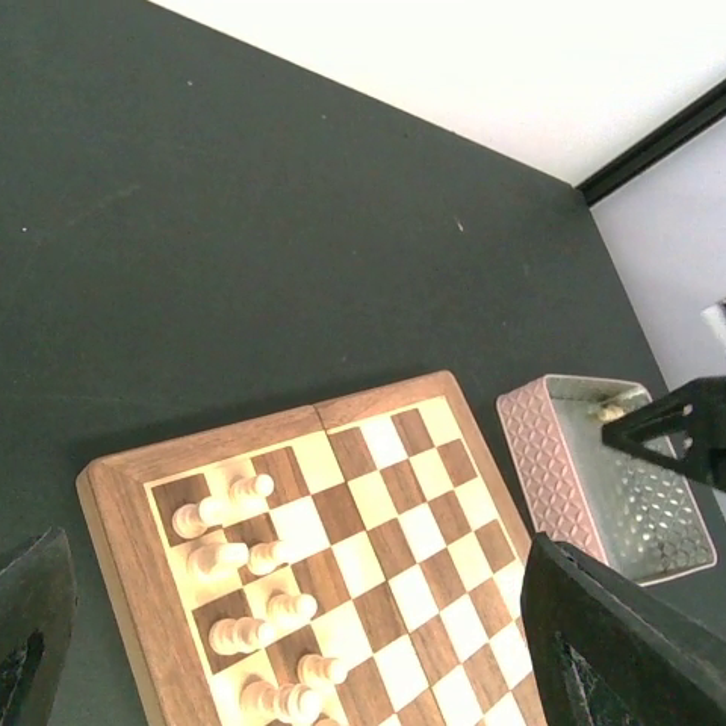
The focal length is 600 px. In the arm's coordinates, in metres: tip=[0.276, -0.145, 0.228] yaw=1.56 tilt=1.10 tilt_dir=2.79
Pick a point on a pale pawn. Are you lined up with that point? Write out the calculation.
Pale pawn: at (292, 704)
Spot straight below the gripper: (28, 665)
Gap right in the image ≈ 0.092 m
Gap up in the image ≈ -0.013 m
Image right, in the arm's axes = (cos(yaw), sin(yaw)) = (cos(1.56), sin(1.56)) = (0.011, 1.000)
Image up, in the arm's axes = (-sin(yaw), cos(yaw)) = (-1.000, 0.011)
Move = gap right * image right + gap up * image up = 0.092 * (0.011, 1.000) + (-0.013) * (-1.000, 0.011) = (0.014, 0.092) m
Target = tip + move = (0.276, -0.145) + (0.014, 0.092) = (0.290, -0.053) m
Distance to move = sqrt(0.014^2 + 0.092^2) = 0.093 m
Lined up (within 0.02 m)? 0.093 >= 0.02, so no
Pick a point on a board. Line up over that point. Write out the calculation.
Board: at (390, 502)
Spot straight below the gripper: (28, 665)
Gap right in the image ≈ 0.187 m
Gap up in the image ≈ 0.101 m
Image right, in the arm's axes = (cos(yaw), sin(yaw)) = (cos(1.56), sin(1.56)) = (0.011, 1.000)
Image up, in the arm's axes = (-sin(yaw), cos(yaw)) = (-1.000, 0.011)
Move = gap right * image right + gap up * image up = 0.187 * (0.011, 1.000) + 0.101 * (-1.000, 0.011) = (-0.099, 0.188) m
Target = tip + move = (0.276, -0.145) + (-0.099, 0.188) = (0.177, 0.043) m
Distance to move = sqrt((-0.099)^2 + 0.188^2) = 0.212 m
Lined up before the move (within 0.02 m)? 0.212 >= 0.02, so no
